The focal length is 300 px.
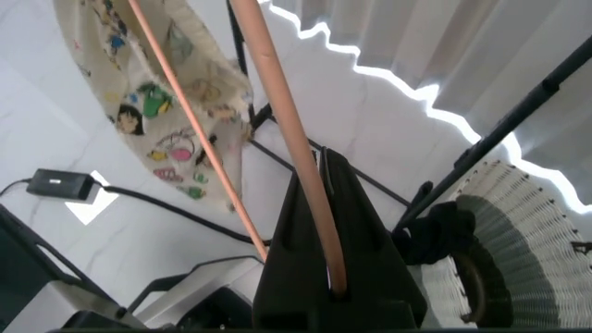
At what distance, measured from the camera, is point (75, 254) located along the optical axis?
105.2 cm

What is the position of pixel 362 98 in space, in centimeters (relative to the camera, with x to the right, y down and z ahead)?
(29.9, -29.9, 131.6)

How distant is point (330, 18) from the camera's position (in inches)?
44.78

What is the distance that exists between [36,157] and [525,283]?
175.5cm

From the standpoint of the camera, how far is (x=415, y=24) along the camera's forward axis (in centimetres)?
91.2

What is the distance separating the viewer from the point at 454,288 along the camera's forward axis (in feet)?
1.934

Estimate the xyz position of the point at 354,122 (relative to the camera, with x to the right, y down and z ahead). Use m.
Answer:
(0.261, -0.189, 1.291)

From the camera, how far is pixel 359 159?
1223 millimetres

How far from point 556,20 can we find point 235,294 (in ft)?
3.335

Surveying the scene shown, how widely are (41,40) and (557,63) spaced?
204.3 centimetres

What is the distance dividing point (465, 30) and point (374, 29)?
0.296 meters

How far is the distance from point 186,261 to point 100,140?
637 millimetres

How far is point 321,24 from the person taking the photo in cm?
123.7

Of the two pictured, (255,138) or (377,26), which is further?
(255,138)

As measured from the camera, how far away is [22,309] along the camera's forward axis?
1.082 feet

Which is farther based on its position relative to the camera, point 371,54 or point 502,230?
point 371,54

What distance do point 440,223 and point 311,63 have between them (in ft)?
3.375

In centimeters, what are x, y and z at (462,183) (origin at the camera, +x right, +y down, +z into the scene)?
(39.1, 4.0, 68.7)

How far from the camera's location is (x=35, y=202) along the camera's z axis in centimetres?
112.5

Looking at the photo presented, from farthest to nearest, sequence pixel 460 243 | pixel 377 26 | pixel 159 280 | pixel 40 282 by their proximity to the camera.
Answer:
1. pixel 377 26
2. pixel 159 280
3. pixel 460 243
4. pixel 40 282

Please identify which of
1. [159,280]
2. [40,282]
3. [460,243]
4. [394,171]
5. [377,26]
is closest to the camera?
[40,282]

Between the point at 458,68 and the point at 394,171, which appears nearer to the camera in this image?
the point at 458,68

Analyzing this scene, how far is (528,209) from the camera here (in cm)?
73.8
